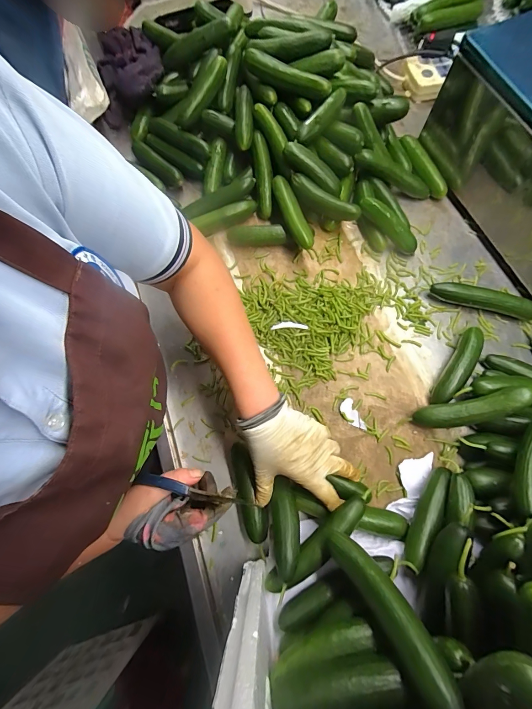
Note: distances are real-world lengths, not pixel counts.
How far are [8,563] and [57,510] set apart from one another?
1.82 inches

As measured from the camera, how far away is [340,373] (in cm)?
45.9

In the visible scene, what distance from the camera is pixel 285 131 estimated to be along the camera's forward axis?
505mm

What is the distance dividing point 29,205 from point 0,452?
15.0 cm

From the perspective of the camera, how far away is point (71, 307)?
0.20 meters

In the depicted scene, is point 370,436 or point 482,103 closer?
point 370,436

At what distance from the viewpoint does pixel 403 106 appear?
1.634 feet

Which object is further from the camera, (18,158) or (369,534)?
(369,534)

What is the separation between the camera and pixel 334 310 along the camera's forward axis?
47.0cm

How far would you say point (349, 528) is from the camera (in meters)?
0.35

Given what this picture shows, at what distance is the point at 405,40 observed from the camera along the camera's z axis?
2.128ft

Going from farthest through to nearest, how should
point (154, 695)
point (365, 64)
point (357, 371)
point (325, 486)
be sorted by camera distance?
1. point (154, 695)
2. point (365, 64)
3. point (357, 371)
4. point (325, 486)

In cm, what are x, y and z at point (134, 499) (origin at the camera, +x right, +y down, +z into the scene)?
(-13.8, 15.2, 32.1)

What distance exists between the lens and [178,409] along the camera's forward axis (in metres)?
0.45

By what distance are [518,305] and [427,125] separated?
0.36 metres

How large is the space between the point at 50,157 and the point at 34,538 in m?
0.25

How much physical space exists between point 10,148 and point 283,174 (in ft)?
1.42

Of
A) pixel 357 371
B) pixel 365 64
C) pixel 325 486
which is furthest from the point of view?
pixel 365 64

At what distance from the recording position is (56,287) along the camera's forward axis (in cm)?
19.6

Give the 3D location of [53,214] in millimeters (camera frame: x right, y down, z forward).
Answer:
(-138, -91, 200)

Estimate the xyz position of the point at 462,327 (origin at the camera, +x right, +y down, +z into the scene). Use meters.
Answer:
(0.302, -0.042, 0.472)

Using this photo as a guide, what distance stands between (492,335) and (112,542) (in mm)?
579

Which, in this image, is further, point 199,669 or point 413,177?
point 199,669
